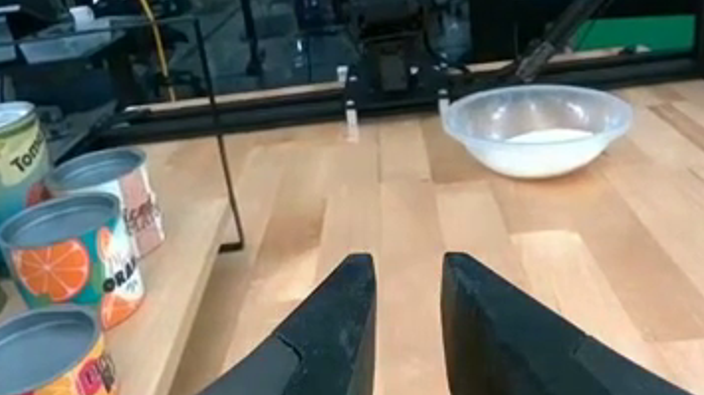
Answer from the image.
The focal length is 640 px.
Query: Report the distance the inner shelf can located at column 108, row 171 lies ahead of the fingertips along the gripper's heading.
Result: Approximately 11.2 inches.
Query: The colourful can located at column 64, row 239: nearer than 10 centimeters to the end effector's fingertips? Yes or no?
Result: No.
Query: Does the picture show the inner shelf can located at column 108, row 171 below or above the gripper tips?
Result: Above.
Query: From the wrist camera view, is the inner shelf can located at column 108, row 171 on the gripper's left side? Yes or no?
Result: Yes.
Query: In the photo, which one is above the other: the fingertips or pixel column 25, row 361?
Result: The fingertips.
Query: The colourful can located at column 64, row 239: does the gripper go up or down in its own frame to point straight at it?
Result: Down.
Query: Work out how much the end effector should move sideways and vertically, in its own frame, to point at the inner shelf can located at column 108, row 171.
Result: Left by 6.4 inches, down by 3.4 inches.
